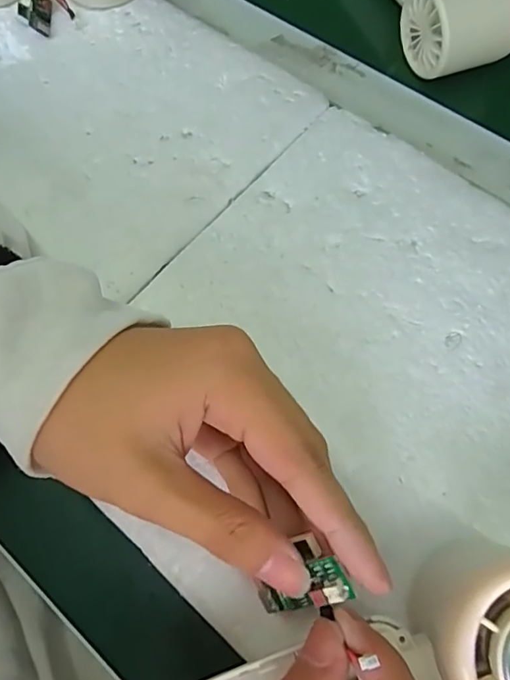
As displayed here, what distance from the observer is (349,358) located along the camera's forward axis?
24.7cm

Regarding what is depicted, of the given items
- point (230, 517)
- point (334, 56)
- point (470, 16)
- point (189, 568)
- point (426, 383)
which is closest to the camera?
point (230, 517)

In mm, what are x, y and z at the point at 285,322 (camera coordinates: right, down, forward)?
(15, -9, 255)

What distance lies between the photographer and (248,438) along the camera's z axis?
6.78 inches

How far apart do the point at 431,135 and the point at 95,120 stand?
202 millimetres

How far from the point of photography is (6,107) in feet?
1.01

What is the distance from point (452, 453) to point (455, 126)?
0.19 m

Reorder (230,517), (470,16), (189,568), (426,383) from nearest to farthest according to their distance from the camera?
(230,517), (189,568), (426,383), (470,16)

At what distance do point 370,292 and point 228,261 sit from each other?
0.245 feet

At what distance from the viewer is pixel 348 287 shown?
25.9cm

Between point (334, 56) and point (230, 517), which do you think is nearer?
point (230, 517)

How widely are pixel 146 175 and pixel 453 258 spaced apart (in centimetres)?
17.4

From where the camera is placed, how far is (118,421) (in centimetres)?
17.3

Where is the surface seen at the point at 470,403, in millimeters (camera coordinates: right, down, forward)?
(98, 29, 238)

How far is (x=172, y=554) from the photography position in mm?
221

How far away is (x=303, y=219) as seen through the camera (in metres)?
0.28

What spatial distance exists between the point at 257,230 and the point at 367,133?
0.298ft

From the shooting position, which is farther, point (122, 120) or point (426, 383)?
point (122, 120)

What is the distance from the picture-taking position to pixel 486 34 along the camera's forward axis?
0.29 metres

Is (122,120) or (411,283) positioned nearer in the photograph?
(411,283)

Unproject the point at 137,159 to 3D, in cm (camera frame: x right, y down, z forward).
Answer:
(-6.8, -10.4, 28.7)

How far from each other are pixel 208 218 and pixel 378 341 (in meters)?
0.11

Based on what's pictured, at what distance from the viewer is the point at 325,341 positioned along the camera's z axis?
251 millimetres
